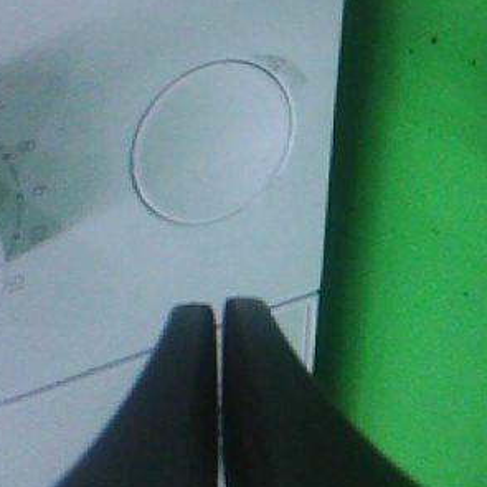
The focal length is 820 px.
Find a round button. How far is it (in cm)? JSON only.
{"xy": [212, 141], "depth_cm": 15.2}
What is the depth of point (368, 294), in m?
0.20
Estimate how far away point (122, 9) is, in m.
0.14
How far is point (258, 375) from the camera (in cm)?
9.5
